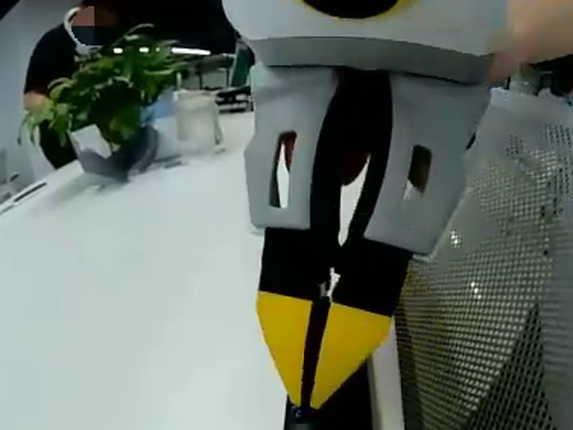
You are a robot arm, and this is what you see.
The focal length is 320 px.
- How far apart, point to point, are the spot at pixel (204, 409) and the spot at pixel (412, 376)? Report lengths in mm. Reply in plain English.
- About 141 mm, straight-line.
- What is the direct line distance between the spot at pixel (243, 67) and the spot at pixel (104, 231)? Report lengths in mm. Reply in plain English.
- My estimate is 1617 mm.
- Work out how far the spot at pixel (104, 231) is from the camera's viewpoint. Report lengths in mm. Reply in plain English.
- Depth: 357 mm.
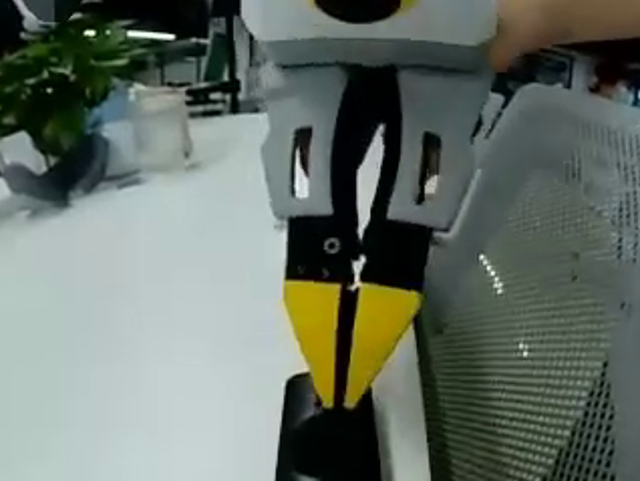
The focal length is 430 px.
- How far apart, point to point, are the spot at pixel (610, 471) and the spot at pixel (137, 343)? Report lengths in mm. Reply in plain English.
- About 247 mm, straight-line.
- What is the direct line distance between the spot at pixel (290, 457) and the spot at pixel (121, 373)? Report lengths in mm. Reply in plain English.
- My estimate is 117 mm.
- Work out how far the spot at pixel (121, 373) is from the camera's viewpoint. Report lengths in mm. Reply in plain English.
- Depth: 202 mm.
